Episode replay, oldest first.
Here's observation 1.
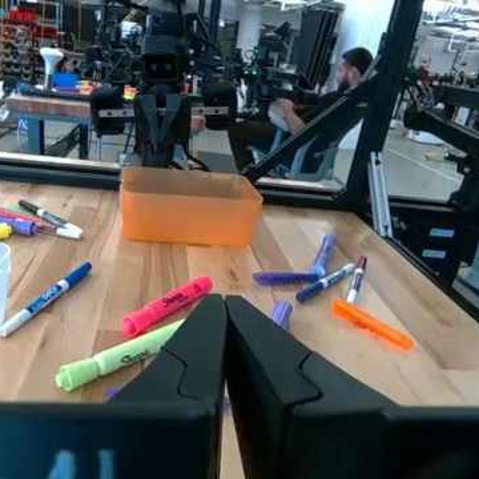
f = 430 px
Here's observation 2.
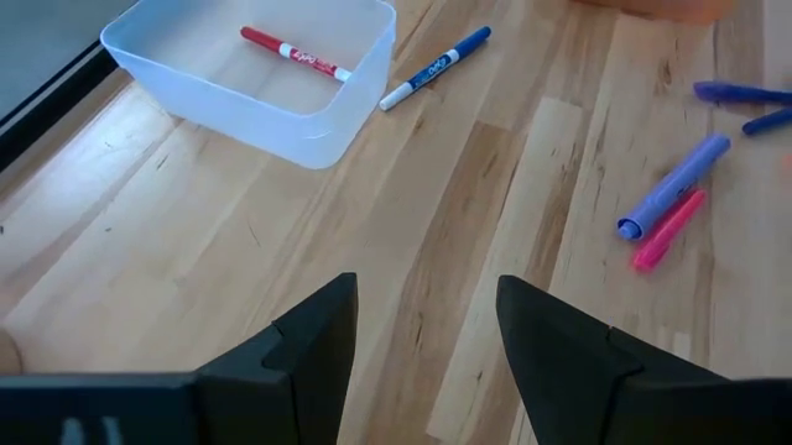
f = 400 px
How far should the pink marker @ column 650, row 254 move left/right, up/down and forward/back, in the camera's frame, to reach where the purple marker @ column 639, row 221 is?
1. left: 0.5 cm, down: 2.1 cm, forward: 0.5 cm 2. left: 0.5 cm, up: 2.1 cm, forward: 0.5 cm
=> 2. left: 0.5 cm, up: 2.1 cm, forward: 0.5 cm
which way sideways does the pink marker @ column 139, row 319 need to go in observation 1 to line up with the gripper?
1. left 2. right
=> 2. right
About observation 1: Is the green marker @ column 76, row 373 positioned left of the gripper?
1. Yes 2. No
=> 1. Yes
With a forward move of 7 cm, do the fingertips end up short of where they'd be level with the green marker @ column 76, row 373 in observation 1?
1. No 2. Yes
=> 2. Yes
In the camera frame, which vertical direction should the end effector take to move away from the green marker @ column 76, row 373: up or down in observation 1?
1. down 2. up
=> 2. up
